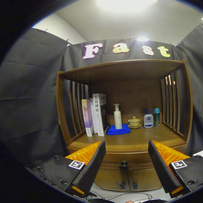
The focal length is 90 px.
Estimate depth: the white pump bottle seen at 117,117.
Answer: Around 22.0 in.
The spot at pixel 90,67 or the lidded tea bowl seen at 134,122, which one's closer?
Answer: Looks like the spot at pixel 90,67.
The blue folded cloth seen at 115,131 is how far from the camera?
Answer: Maybe 19.8 in.
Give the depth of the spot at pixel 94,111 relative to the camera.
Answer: Roughly 19.9 in from the viewpoint.
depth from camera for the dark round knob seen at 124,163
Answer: Its depth is about 10.9 in.
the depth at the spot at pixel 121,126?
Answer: About 21.9 in from the camera.
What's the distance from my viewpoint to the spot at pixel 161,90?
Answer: It's roughly 21.9 in from the lens.
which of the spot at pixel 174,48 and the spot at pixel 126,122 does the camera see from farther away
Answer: The spot at pixel 174,48 is further.
